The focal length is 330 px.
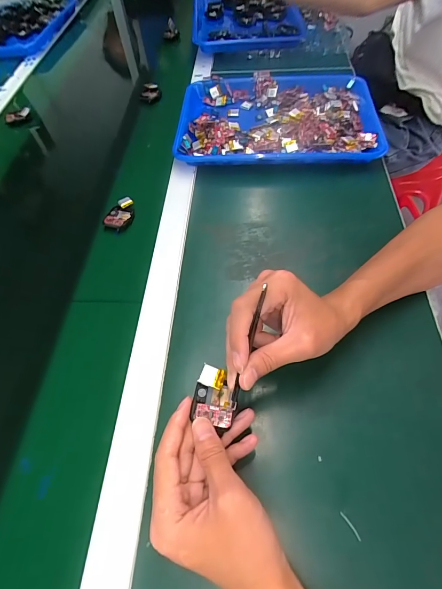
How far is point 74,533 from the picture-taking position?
0.40m

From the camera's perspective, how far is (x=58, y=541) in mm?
392

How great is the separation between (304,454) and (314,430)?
2.4cm

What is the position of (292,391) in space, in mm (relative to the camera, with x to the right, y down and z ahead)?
(74, 101, 339)

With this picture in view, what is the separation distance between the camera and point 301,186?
0.52 m

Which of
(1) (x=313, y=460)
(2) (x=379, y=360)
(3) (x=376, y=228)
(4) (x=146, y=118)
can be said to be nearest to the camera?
(1) (x=313, y=460)

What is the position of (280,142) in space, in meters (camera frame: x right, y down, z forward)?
(0.093, -0.238, 0.514)

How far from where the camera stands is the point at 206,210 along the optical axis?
488 millimetres

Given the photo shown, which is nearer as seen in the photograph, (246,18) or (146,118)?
(146,118)

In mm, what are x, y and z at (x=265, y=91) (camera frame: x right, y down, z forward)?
(85, -385, 623)

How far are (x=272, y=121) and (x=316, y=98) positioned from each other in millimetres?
99

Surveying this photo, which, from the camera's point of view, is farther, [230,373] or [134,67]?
[134,67]

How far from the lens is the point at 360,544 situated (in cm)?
26.6

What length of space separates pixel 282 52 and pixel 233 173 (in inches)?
15.59

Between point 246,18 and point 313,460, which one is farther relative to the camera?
point 246,18

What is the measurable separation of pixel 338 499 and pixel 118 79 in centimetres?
208.8

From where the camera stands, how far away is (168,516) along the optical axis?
22.4cm

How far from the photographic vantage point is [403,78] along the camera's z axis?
0.77m

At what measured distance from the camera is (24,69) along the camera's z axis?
2.559ft

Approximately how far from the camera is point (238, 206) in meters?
0.49

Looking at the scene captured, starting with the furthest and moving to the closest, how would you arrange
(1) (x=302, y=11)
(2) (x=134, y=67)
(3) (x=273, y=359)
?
1. (2) (x=134, y=67)
2. (1) (x=302, y=11)
3. (3) (x=273, y=359)

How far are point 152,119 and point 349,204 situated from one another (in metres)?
0.47

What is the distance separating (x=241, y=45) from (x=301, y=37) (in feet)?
0.44
